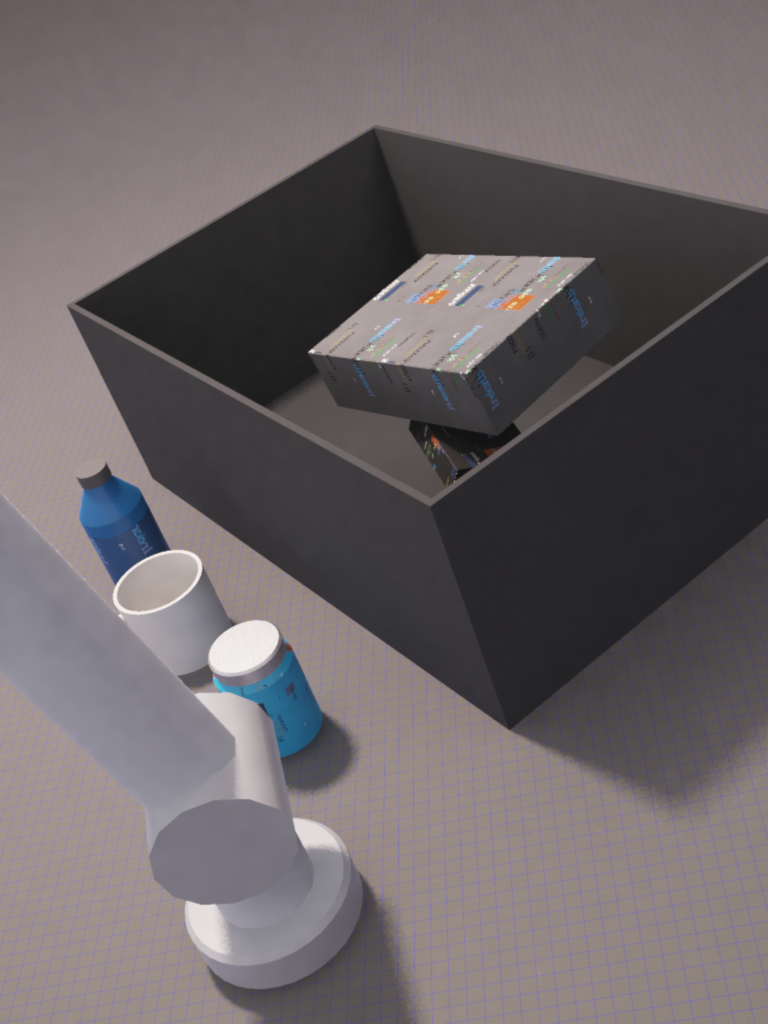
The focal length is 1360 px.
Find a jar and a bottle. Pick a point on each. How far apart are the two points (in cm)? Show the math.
Jar: at (267, 680), depth ≈ 103.2 cm
Bottle: at (117, 519), depth ≈ 123.7 cm
Gap across the image ≈ 19.6 cm
Depth gap = 123.7 - 103.2 = 20.5 cm
Distance = √(gap across the image² + depth gap²) = √(19.6² + 20.5²) = 28.4 cm
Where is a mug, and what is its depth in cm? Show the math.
Location: (179, 620)
Opposite edges: (145, 559), (200, 668)
Size in pixels = √((200 - 145)² + (668 - 559)²) = 122 px
Real size ≈ 11.1 cm
Distance = focal length · real size / size in pixels = 1360 · 11.1 / 122 = 123.7 cm
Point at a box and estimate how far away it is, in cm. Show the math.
Location: (468, 338)
Opposite edges: (378, 413), (568, 257)
Size in pixels = √((568 - 378)² + (413 - 257)²) = 246 px
Real size ≈ 20.6 cm
Distance = focal length · real size / size in pixels = 1360 · 20.6 / 246 = 113.9 cm
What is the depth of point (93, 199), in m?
2.232
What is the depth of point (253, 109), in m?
2.348
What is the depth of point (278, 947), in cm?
89.1
